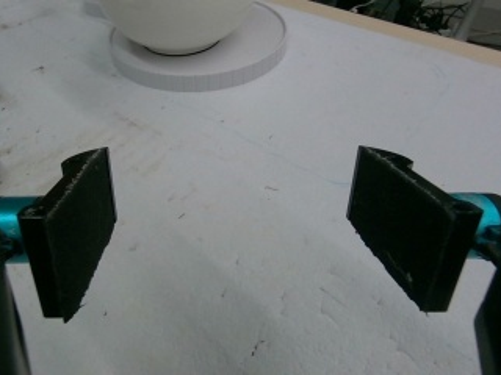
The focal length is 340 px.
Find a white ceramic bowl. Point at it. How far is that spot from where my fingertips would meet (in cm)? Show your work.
Where the fingertips would meet: pixel (231, 213), depth ≈ 11.2 cm
White ceramic bowl: pixel (176, 27), depth ≈ 24.8 cm
Ahead = object depth - fingertip depth = 24.8 - 11.2 = 13.6 cm
Right of the fingertips ≈ -2.9 cm
Down from the fingertips ≈ -12.6 cm
Straight-line distance = sqrt(ahead^2 + right^2 + down^2) = sqrt(13.6^2 + (-2.9)^2 + (-12.6)^2) = 18.8 cm
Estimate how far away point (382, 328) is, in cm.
14.7
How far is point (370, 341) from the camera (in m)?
0.144
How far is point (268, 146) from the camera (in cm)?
22.7
